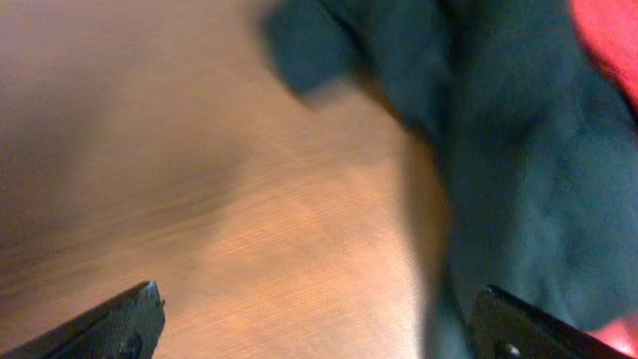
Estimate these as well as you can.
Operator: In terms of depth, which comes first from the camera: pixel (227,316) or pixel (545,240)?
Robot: pixel (545,240)
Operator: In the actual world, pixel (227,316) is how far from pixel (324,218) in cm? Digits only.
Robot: 10.4
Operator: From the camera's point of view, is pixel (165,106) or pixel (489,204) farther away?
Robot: pixel (165,106)
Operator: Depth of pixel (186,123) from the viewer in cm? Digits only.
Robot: 28.3
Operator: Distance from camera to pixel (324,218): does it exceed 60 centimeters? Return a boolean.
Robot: False
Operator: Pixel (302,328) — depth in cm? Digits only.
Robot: 24.8
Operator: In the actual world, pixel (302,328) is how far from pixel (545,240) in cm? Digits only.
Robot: 17.6
